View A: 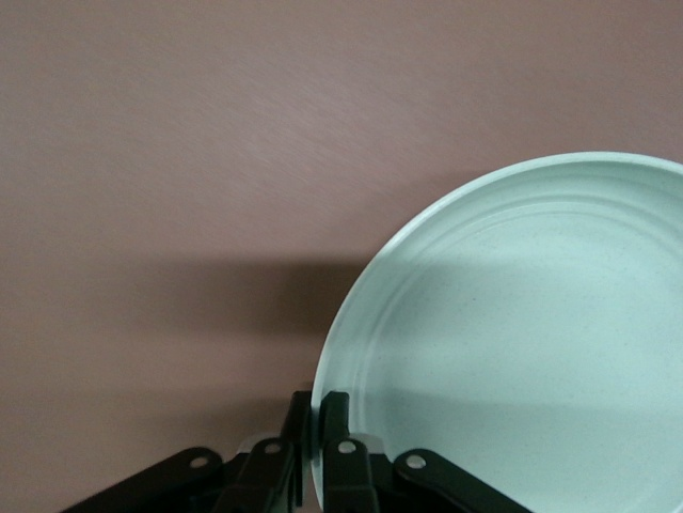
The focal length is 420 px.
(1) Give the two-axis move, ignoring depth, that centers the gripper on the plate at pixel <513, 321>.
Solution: Right 76 millimeters; up 39 millimeters
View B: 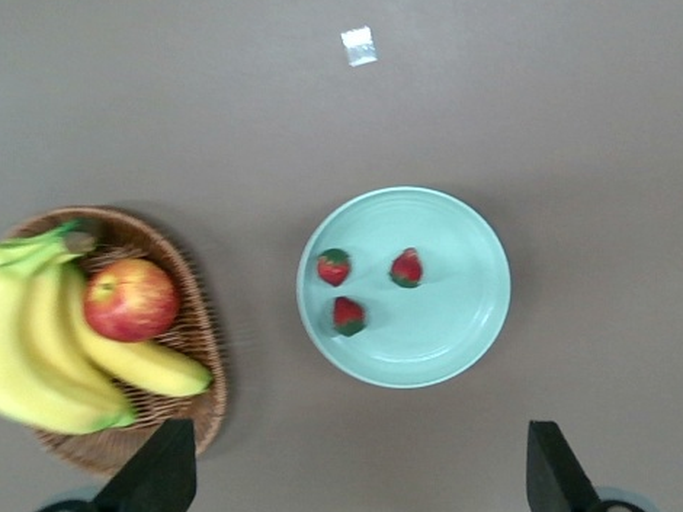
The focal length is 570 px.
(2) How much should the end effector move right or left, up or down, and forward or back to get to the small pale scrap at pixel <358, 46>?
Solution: Left 27 millimeters; up 188 millimeters; forward 361 millimeters
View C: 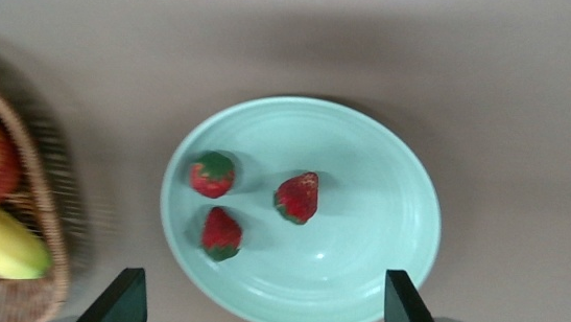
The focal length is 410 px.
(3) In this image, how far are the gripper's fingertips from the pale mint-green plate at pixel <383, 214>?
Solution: 154 millimeters
